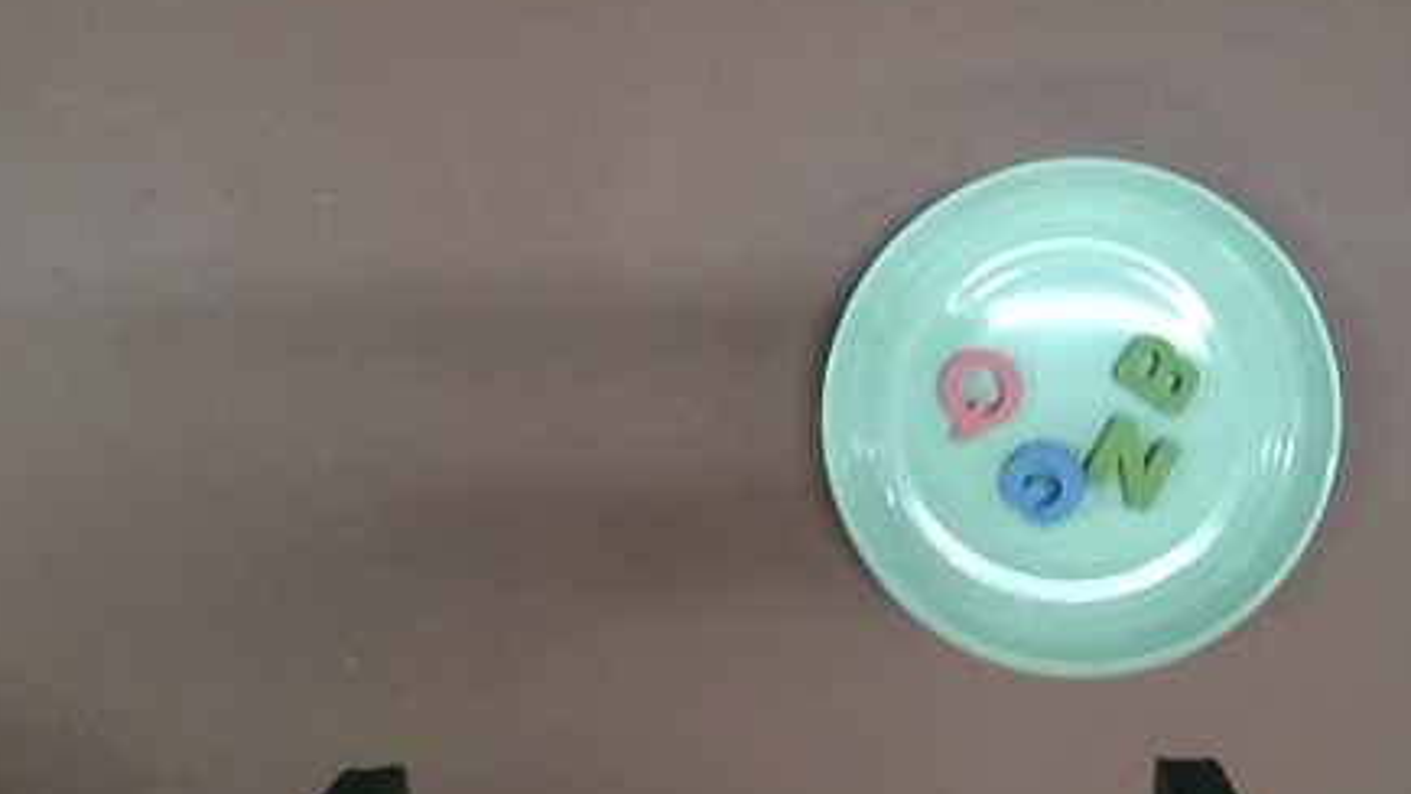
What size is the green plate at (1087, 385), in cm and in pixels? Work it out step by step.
Physical size ≈ 19.8 cm
Opposite edges: (824, 418), (1341, 418)
Size in the image = 1341 - 824 = 517 px
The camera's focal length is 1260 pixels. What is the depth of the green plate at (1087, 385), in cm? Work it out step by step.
Depth = focal length × physical size / size in the image = 1260 × 19.8 / 517 = 48.3 cm
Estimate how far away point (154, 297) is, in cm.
51.5
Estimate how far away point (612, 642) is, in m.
0.513
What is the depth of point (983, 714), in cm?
50.9
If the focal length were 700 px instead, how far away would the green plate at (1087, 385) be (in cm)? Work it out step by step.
Depth = focal length × physical size / size in the image = 700 × 19.8 / 517 = 26.8 cm
